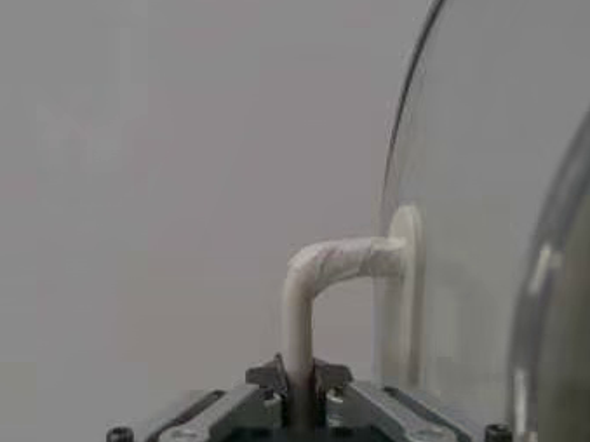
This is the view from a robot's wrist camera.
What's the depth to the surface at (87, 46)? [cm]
53.6 cm.
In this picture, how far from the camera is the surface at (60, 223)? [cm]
52.6 cm.
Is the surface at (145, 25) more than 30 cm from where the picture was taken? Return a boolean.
True
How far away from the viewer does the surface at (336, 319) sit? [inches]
21.0 in.
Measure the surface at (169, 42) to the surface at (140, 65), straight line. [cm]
3.5 cm.
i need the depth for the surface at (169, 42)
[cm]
54.0 cm.
